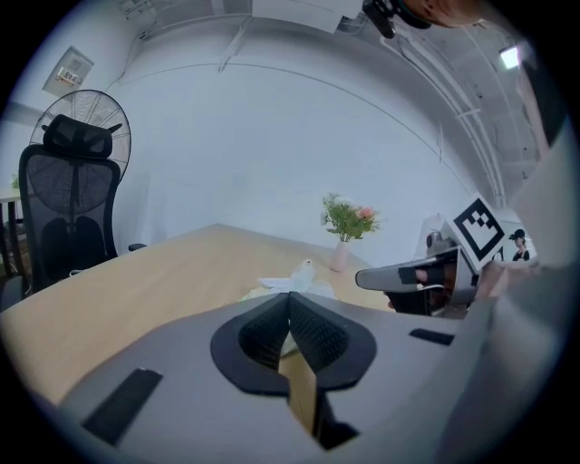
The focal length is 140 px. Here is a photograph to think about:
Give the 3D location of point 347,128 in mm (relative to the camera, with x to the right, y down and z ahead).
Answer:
(462, -801, 888)

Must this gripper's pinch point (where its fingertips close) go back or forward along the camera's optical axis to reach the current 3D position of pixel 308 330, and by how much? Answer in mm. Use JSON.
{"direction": "back", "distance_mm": 30}

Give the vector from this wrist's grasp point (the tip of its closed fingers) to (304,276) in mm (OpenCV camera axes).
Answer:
(13, 15, 79)

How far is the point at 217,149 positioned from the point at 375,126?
1305mm

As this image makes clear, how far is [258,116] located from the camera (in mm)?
800

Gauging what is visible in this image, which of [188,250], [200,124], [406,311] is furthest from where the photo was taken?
[200,124]

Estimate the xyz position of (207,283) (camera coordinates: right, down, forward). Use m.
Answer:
(-0.167, 0.112, 0.248)

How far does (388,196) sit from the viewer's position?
100.9 centimetres

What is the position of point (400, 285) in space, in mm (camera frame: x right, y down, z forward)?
(126, 63, 124)

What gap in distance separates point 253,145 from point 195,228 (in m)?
0.708

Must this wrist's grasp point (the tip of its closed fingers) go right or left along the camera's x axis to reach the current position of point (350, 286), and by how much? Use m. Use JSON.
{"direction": "right", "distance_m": 0.191}

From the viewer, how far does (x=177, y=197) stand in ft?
2.651

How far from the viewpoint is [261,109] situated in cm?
79.3

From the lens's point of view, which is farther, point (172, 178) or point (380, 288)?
point (172, 178)

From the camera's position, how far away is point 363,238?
1.029 m

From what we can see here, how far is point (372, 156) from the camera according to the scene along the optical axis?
94.4 centimetres

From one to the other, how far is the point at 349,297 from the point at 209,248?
0.455 meters

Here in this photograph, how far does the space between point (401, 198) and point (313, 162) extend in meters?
0.887

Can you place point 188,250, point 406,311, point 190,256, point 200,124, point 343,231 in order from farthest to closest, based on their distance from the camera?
point 200,124 > point 343,231 > point 188,250 > point 190,256 > point 406,311

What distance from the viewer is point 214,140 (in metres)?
0.787

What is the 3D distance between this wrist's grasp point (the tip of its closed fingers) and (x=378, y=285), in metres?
0.110

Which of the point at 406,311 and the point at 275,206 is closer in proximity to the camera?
the point at 406,311

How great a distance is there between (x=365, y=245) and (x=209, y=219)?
1.208 meters

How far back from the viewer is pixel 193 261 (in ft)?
1.005

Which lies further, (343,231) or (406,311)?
(343,231)

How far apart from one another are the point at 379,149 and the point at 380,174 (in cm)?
22.1

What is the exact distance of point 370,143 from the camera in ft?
3.041
